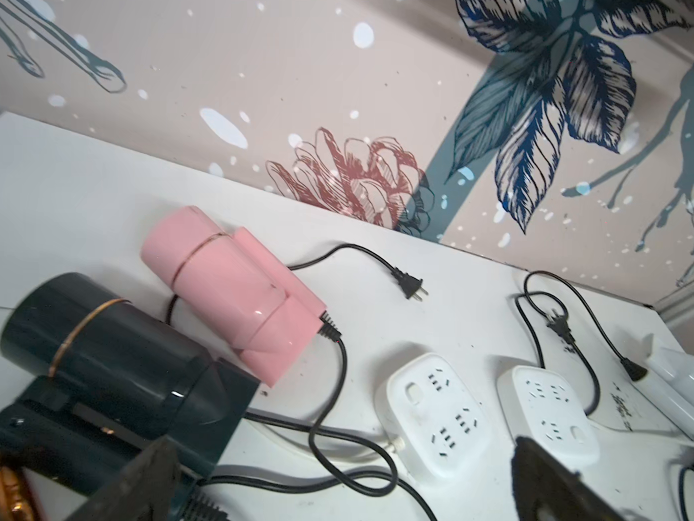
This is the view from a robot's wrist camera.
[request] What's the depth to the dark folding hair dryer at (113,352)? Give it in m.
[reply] 0.213 m
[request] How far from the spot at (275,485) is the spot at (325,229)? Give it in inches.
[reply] 11.3 in
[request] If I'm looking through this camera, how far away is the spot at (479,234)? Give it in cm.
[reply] 58.3 cm
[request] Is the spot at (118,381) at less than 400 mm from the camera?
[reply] yes
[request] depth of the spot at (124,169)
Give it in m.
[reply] 0.384 m
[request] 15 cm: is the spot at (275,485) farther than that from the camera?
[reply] yes
